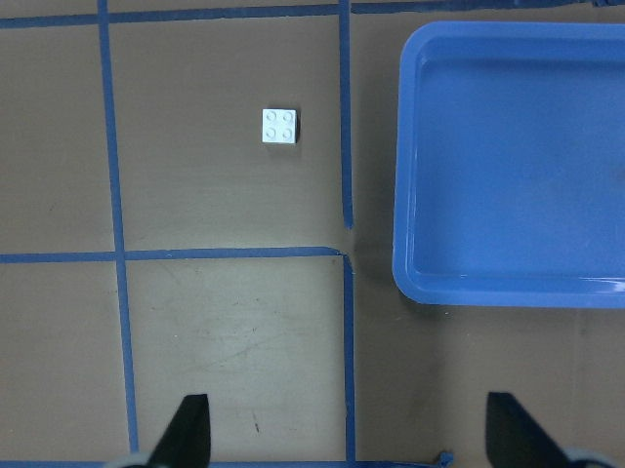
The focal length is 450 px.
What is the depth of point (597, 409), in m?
0.484
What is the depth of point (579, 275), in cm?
46.7
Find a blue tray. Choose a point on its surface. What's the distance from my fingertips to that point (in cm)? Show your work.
Where the fingertips would meet: pixel (350, 398), depth ≈ 16.0 cm
Blue tray: pixel (511, 185), depth ≈ 45.9 cm
Forward = object depth - fingertip depth = 45.9 - 16.0 = 29.9 cm
Right of the fingertips ≈ 18.6 cm
Down from the fingertips ≈ -10.8 cm
Straight-line distance = √(forward² + right² + down²) = √(29.9² + 18.6² + (-10.8)²) = 36.8 cm
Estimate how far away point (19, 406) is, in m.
0.505
